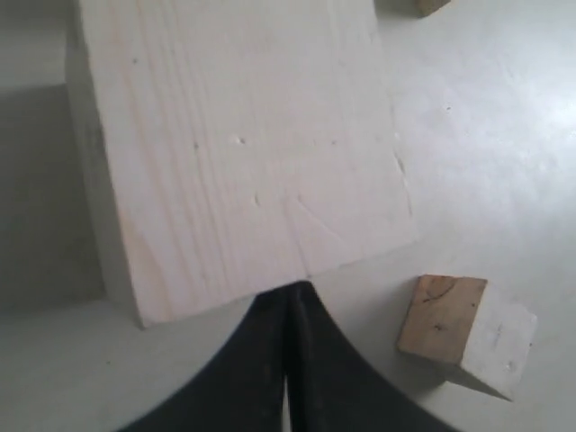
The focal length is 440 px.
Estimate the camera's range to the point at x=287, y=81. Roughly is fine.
0.11 metres.
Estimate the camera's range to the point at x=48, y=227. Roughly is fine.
0.15 metres.
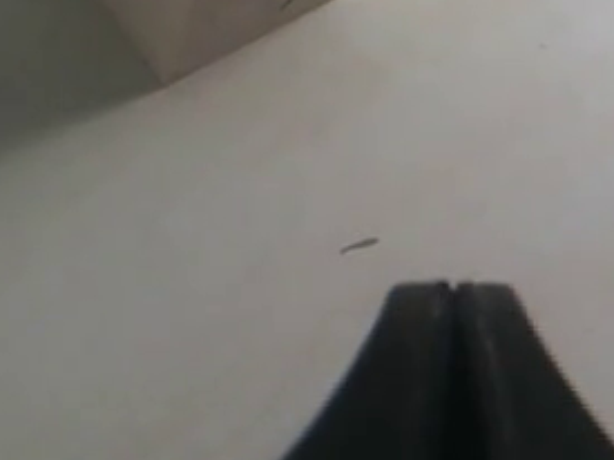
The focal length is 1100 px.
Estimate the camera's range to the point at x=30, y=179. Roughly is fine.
0.37 metres.
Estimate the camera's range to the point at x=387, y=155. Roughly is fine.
0.40 metres.
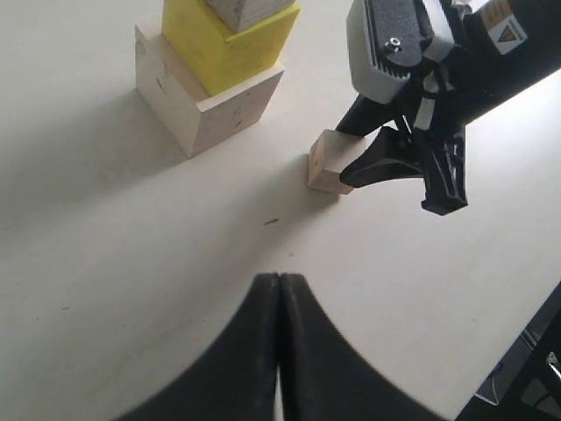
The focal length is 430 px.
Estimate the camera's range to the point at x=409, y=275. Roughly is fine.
0.39 metres.
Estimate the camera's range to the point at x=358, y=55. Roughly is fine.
0.24 metres.
